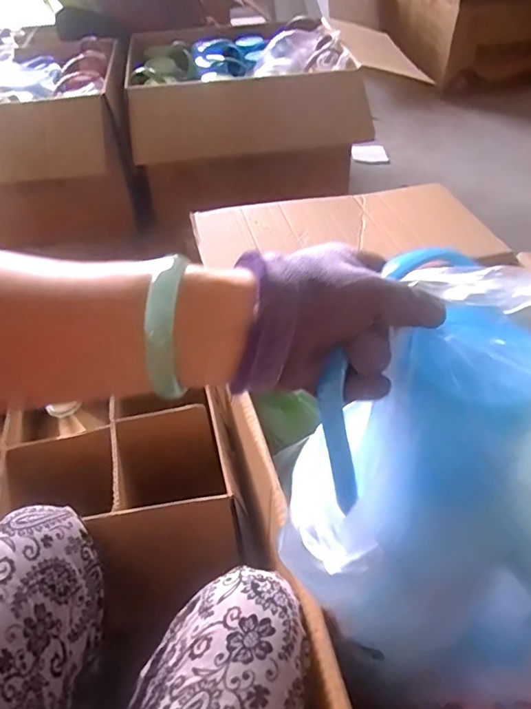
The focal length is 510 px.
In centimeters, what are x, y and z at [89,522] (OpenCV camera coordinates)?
(-20.3, 19.4, 59.2)

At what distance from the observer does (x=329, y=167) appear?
1441mm

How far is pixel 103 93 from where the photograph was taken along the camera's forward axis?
129.0 cm

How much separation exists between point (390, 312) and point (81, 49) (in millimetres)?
1691

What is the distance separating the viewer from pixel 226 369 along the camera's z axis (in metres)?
0.238

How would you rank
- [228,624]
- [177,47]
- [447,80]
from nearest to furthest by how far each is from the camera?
[228,624] < [177,47] < [447,80]

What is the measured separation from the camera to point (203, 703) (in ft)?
1.308

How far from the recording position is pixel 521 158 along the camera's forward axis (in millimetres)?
1729

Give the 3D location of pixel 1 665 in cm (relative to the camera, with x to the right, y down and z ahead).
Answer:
(-22.9, 27.0, 44.6)

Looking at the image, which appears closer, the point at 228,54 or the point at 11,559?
the point at 11,559

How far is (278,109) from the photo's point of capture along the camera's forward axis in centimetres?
132.1

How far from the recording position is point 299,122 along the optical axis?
52.85 inches

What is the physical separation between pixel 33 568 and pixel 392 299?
0.437m

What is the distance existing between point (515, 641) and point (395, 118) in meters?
1.720

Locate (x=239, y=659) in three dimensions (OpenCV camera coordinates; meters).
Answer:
(-0.021, 0.245, 0.413)

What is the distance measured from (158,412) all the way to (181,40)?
132.0 cm

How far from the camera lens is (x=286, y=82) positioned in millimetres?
1313

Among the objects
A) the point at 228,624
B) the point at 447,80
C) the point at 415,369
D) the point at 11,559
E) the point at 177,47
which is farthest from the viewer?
the point at 447,80

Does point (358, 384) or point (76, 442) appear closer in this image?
point (358, 384)

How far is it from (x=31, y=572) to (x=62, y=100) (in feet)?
4.005

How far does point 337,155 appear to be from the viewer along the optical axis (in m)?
1.411

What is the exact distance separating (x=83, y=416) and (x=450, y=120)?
5.352 ft

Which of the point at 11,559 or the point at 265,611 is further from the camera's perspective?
the point at 11,559
